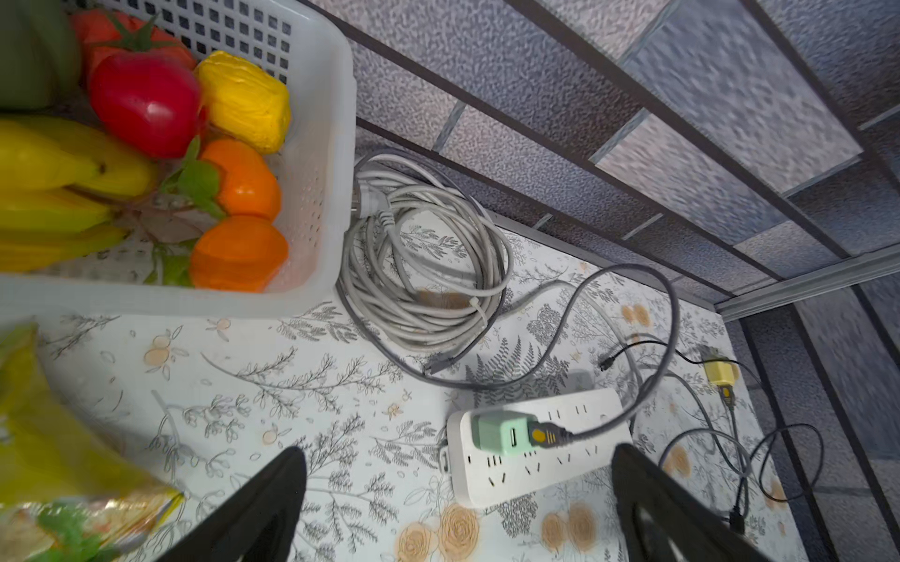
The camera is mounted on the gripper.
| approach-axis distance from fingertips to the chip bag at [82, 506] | 3.0 cm |
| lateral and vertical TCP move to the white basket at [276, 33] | 15.3 cm to the left, 14.2 cm up |
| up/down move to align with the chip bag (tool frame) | 7.6 cm down |
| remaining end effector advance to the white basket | 27.0 cm |
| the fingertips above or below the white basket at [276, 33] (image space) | below |
